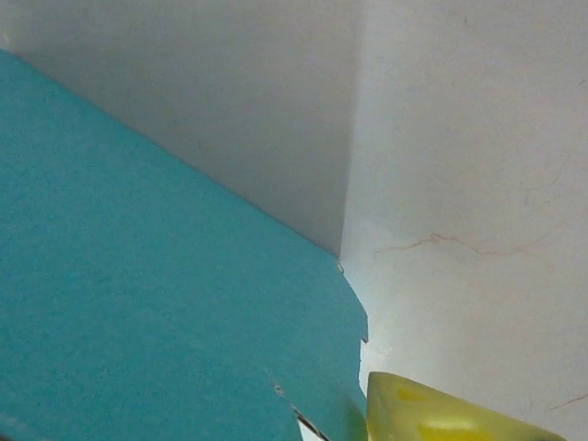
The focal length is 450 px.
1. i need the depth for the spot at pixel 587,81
The camera is 174 mm from the spot at pixel 587,81.
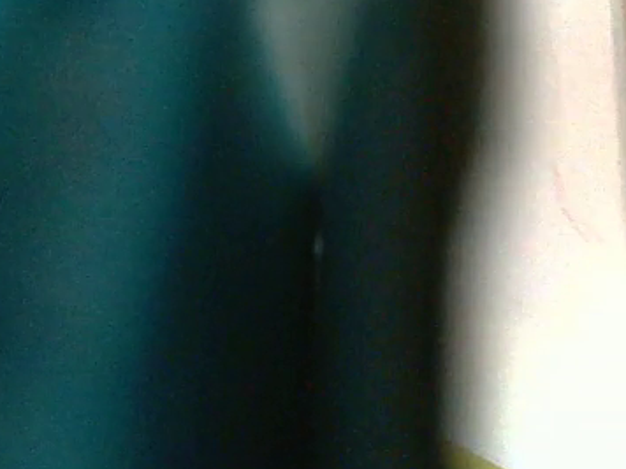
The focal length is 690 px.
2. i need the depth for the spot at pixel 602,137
The camera is 480 mm from the spot at pixel 602,137.
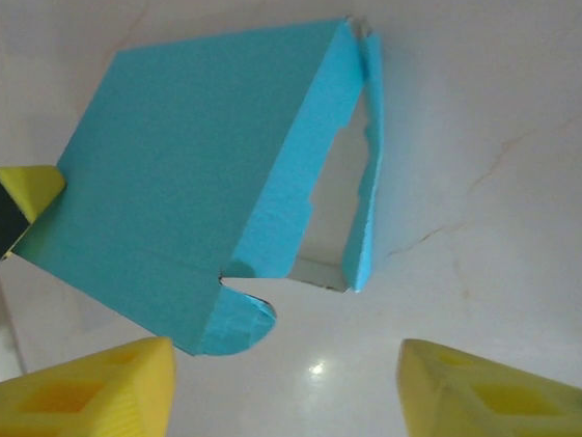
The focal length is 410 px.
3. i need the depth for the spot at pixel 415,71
The camera is 200 mm from the spot at pixel 415,71.
